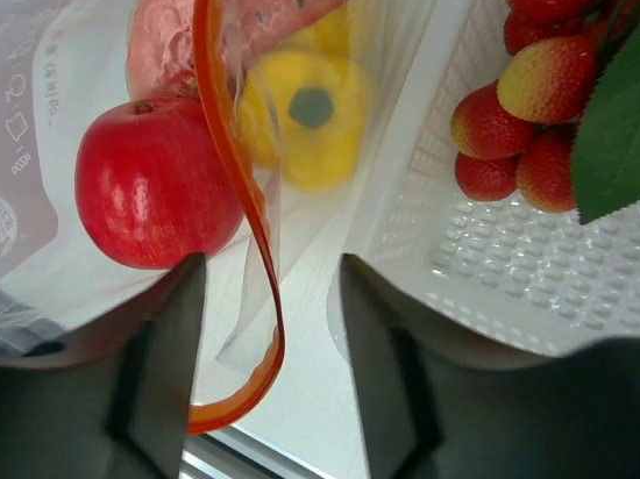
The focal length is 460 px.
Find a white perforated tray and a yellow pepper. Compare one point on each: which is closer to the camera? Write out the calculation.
White perforated tray: pixel (540, 281), depth ≈ 28.0 cm
Yellow pepper: pixel (320, 94), depth ≈ 22.8 cm
Depths: 22.8 < 28.0
Closer to the camera: yellow pepper
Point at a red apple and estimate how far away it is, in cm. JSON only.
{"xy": [157, 202], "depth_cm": 18.2}
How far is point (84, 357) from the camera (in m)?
0.067
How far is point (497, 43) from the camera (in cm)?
25.5
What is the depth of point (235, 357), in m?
0.351
